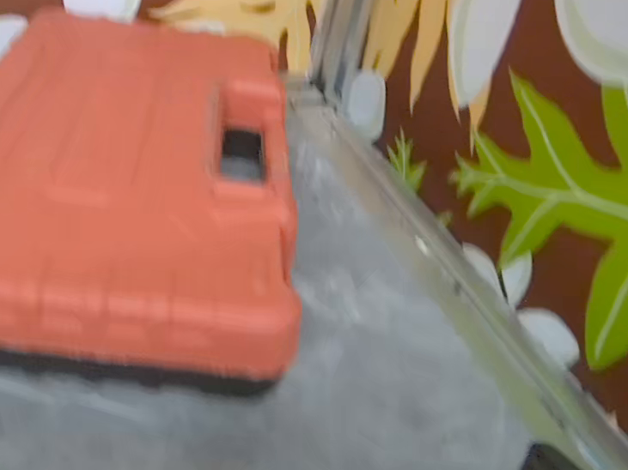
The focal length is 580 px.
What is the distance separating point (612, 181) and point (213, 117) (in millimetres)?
226

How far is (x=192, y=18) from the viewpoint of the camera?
0.485 metres

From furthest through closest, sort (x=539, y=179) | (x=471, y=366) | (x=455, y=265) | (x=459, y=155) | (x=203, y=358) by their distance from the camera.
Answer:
(x=459, y=155) → (x=455, y=265) → (x=539, y=179) → (x=471, y=366) → (x=203, y=358)

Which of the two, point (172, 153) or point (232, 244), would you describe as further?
point (172, 153)

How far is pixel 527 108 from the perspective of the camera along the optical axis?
39.5 centimetres

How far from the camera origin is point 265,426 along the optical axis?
0.888 feet

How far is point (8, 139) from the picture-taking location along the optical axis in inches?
10.98

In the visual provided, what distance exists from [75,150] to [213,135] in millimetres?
77

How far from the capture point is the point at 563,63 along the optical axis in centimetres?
36.4

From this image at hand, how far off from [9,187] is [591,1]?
0.326 metres

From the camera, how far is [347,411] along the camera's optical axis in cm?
28.7

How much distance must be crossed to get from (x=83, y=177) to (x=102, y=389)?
0.308 feet

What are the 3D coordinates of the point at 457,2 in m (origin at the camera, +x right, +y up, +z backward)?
(0.103, 0.162, -0.433)

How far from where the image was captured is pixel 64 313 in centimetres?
22.6

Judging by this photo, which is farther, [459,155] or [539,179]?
[459,155]

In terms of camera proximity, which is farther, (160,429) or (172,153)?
(172,153)

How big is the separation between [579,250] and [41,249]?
1.010 feet

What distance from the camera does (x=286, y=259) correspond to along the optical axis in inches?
11.22

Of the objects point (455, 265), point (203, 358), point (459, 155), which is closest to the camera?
point (203, 358)

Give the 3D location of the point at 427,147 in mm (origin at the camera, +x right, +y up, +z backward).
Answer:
(88, 70, -492)

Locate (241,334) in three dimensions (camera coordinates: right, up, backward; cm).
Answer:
(-3.1, -3.7, -24.1)

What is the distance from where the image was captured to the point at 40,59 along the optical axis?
0.340m

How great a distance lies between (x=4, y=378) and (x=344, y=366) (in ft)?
0.529
